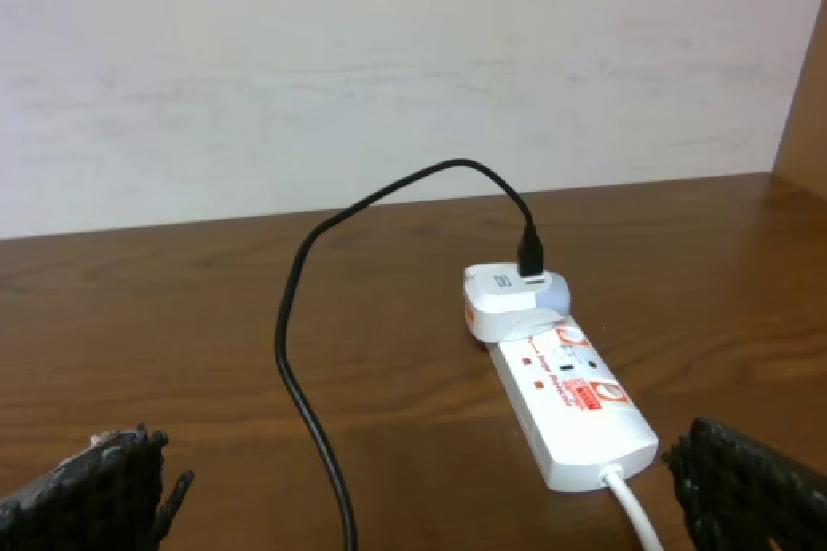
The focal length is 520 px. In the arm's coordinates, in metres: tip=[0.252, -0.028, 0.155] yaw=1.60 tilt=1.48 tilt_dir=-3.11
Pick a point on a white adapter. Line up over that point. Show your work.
White adapter: at (516, 299)
Where the gripper would land: below the image
Error right in the image ≈ 0.065 m
Error up in the image ≈ 0.225 m
Image right, in the arm's axes = (cos(yaw), sin(yaw)) = (cos(1.60), sin(1.60)) = (-0.029, 1.000)
Image up, in the arm's axes = (-sin(yaw), cos(yaw)) = (-1.000, -0.029)
Move = error right * image right + error up * image up = 0.065 * (-0.029, 1.000) + 0.225 * (-1.000, -0.029) = (-0.227, 0.058) m
New position = tip + move = (0.252, -0.028) + (-0.227, 0.058) = (0.025, 0.030) m
Distance to move = sqrt((-0.227)^2 + 0.058^2) = 0.234 m
Lined up before the move (within 0.02 m)? 0.234 >= 0.02, so no
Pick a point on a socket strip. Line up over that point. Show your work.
Socket strip: at (572, 398)
Where the gripper would land: below the image
Error right in the image ≈ 0.088 m
Error up in the image ≈ 0.166 m
Image right, in the arm's axes = (cos(yaw), sin(yaw)) = (cos(1.60), sin(1.60)) = (-0.029, 1.000)
Image up, in the arm's axes = (-sin(yaw), cos(yaw)) = (-1.000, -0.029)
Move = error right * image right + error up * image up = 0.088 * (-0.029, 1.000) + 0.166 * (-1.000, -0.029) = (-0.169, 0.083) m
New position = tip + move = (0.252, -0.028) + (-0.169, 0.083) = (0.083, 0.055) m
Distance to move = sqrt((-0.169)^2 + 0.083^2) = 0.188 m
Lined up before the move (within 0.02 m)? 0.188 >= 0.02, so no
